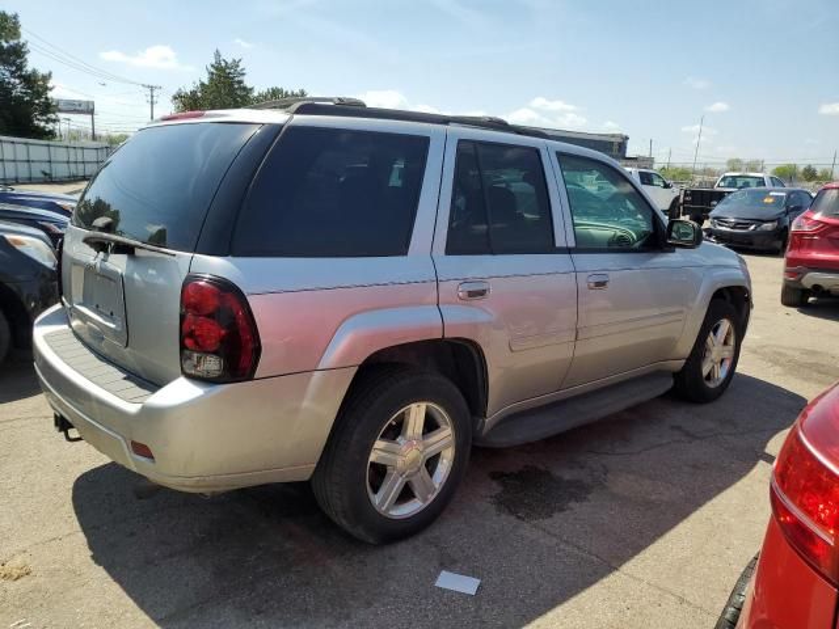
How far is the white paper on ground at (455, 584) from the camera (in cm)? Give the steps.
Edges: (436, 577), (479, 588)
True size ≈ 18.3 cm
Apparent size = √((479 - 436)² + (588 - 577)²) = 44 px
Focal length ≈ 650 px
Depth = focal length · true size / apparent size = 650 · 18.3 / 44 = 270.3 cm
